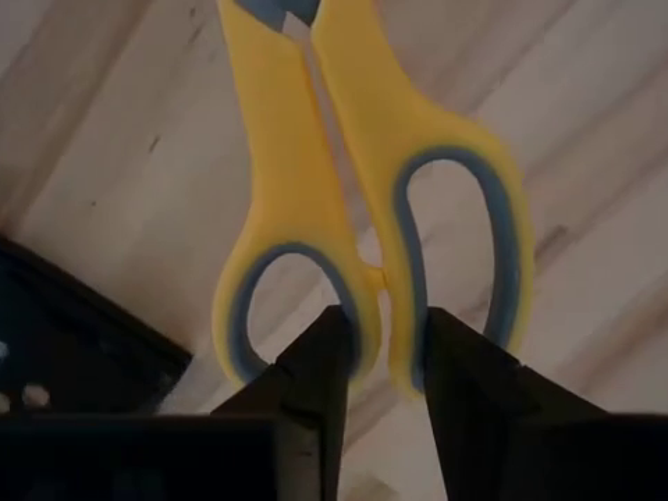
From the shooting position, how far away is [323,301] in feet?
0.647

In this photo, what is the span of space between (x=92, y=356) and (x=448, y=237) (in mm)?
158

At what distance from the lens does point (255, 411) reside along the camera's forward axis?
0.197ft

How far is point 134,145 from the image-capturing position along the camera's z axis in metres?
0.174

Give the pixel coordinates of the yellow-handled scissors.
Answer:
(358, 183)

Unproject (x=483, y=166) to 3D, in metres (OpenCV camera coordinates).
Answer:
(0.029, -0.016, 0.086)

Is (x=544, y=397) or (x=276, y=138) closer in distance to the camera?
(x=544, y=397)

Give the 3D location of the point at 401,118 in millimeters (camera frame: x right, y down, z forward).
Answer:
(13, -24, 84)

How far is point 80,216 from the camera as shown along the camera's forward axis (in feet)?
0.608

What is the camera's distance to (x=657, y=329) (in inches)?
7.82

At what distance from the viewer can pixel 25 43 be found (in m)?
0.162

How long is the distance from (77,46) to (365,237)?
0.126 meters

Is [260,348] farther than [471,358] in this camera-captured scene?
Yes

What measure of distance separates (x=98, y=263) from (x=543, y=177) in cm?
18.6

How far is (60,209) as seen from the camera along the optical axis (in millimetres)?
184

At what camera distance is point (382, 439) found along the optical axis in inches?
8.84

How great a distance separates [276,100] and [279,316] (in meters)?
0.129

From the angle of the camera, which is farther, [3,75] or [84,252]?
[84,252]
